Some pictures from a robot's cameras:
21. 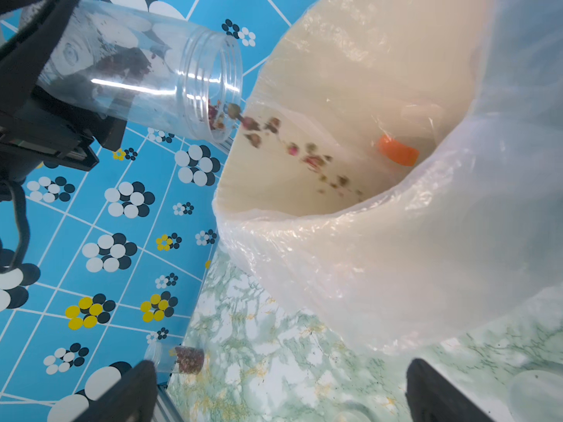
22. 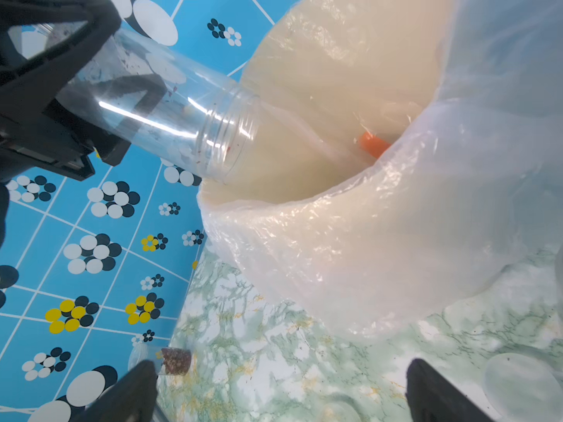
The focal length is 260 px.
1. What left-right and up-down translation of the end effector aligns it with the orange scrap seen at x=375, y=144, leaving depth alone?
The move is 0.123 m right and 0.029 m up.
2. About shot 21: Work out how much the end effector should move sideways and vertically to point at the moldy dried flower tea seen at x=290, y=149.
It needs 0.015 m right and 0.033 m up.
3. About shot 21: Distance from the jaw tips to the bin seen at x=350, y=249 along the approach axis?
0.043 m ahead.
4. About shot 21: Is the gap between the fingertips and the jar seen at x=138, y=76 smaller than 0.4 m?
Yep
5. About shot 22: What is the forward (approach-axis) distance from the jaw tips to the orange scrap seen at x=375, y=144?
About 0.271 m, forward only.
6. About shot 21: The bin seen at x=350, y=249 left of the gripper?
Nope
